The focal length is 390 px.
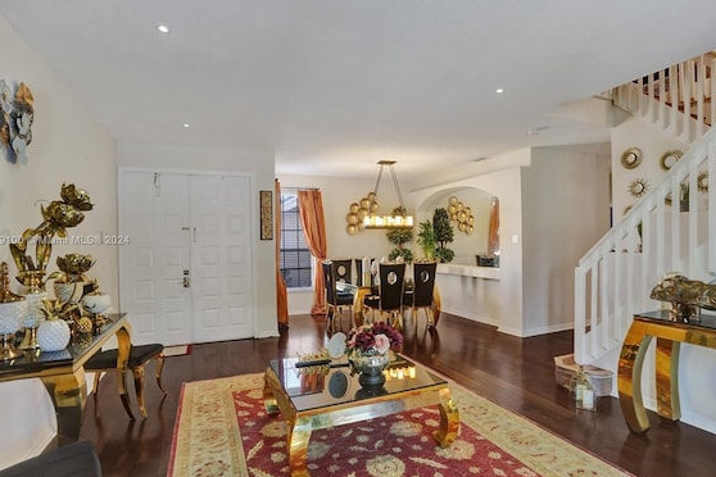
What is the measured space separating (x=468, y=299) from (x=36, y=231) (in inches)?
233

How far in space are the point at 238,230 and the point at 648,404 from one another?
196 inches

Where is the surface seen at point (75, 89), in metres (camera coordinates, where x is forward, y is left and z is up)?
(3.36, 2.34, 1.24)

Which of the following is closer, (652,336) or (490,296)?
(652,336)

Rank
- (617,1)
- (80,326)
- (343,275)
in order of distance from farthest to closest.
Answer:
(343,275)
(80,326)
(617,1)

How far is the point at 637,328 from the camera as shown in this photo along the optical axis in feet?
8.68

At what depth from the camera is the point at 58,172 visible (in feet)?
10.2

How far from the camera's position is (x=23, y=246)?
87.0 inches

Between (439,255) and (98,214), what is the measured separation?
5.33 m

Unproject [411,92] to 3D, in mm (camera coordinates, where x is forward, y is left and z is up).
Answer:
(3388, -471, 1270)

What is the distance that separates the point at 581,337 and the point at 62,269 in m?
4.14

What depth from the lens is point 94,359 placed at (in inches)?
119

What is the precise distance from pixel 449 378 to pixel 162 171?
4.40 metres

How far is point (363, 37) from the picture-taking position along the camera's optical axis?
2480 millimetres

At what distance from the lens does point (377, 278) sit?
19.1 feet

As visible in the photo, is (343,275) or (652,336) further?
(343,275)

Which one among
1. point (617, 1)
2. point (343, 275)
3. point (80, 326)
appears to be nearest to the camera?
point (617, 1)

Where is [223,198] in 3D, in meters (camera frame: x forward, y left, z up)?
(5.50, 1.84, 0.56)

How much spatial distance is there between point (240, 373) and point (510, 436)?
271cm

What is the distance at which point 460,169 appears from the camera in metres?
6.74

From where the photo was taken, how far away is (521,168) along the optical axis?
543 centimetres

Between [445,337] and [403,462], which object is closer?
[403,462]

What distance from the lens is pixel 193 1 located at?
2135 mm
